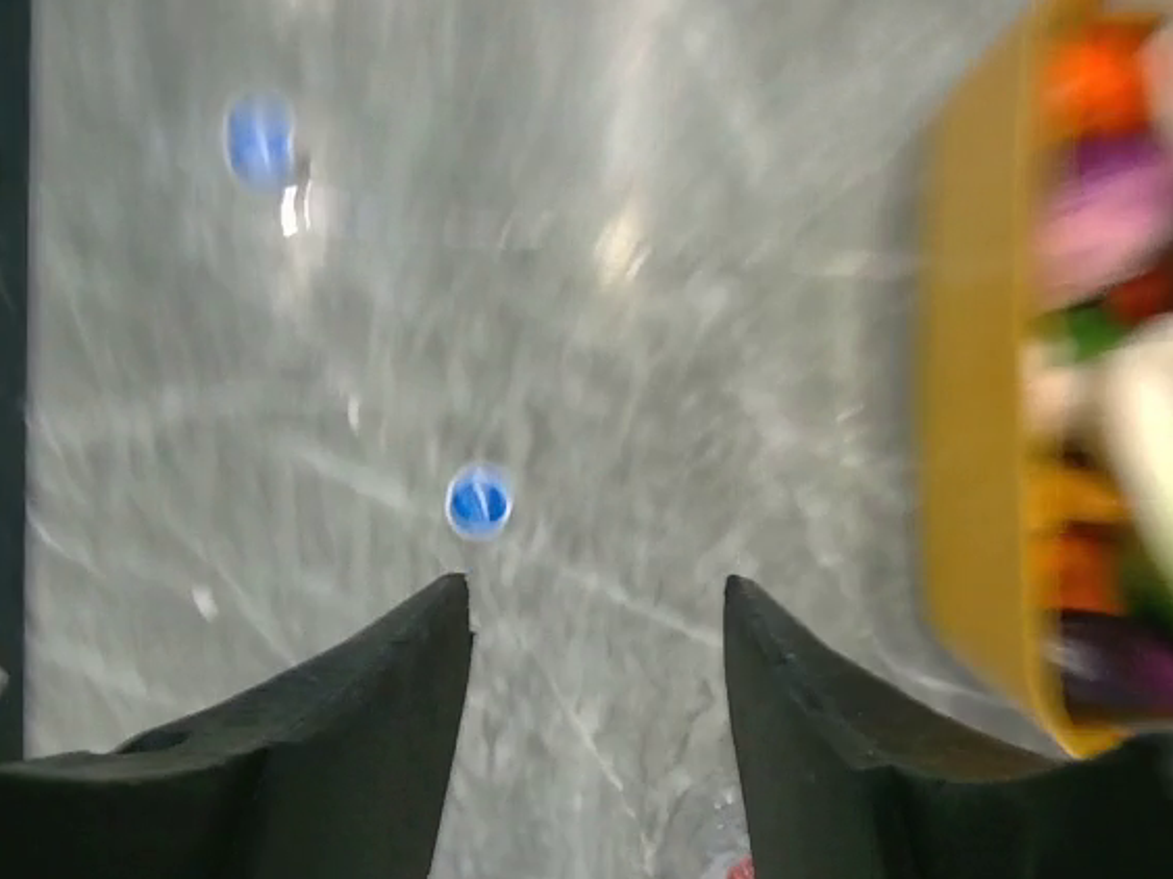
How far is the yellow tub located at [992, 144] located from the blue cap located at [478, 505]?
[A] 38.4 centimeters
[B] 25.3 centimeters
B
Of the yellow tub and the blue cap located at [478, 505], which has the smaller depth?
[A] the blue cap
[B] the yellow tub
B
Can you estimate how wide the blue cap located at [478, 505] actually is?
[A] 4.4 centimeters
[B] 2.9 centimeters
B
